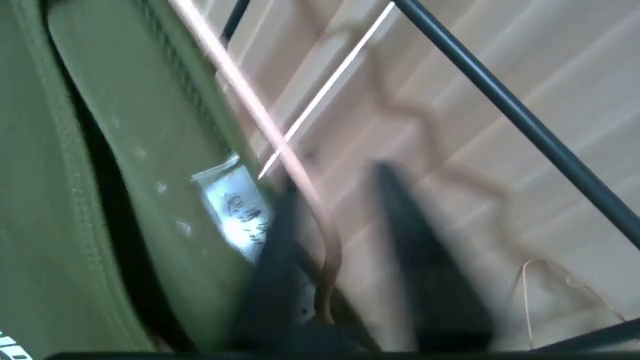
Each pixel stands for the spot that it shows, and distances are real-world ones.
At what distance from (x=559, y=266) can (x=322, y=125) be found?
0.551 m

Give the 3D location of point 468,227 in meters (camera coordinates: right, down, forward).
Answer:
(0.309, 0.097, 0.669)

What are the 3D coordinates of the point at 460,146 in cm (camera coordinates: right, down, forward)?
(26.6, -6.4, 60.8)

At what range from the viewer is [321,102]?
73.0 centimetres

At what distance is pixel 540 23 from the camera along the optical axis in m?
0.473

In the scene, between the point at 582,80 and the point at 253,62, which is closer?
the point at 582,80

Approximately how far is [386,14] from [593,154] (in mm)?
416

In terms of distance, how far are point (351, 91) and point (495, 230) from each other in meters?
0.403

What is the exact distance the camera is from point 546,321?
67.9 cm

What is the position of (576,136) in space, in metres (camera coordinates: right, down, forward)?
(0.416, -0.071, 0.519)

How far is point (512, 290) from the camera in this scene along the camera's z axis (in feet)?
2.189

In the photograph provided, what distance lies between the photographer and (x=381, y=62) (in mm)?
619

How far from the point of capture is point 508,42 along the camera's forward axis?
0.505 metres

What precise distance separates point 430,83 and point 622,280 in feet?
1.609

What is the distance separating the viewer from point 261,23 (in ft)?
2.434

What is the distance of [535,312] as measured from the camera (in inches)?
26.83

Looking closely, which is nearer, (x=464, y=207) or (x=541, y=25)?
(x=541, y=25)

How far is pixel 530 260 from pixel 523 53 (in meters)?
0.383

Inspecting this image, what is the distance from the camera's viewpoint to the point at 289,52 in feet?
2.325

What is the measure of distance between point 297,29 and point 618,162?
613 millimetres

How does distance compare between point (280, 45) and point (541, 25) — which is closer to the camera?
point (541, 25)
